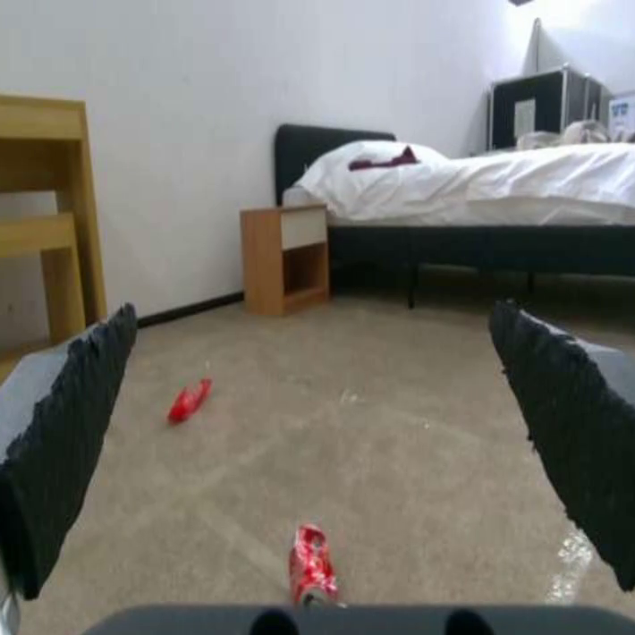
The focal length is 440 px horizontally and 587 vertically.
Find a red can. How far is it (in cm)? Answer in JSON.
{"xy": [310, 566], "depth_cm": 68.4}
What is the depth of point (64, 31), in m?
1.985
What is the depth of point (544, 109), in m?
4.564
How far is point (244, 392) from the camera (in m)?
1.480
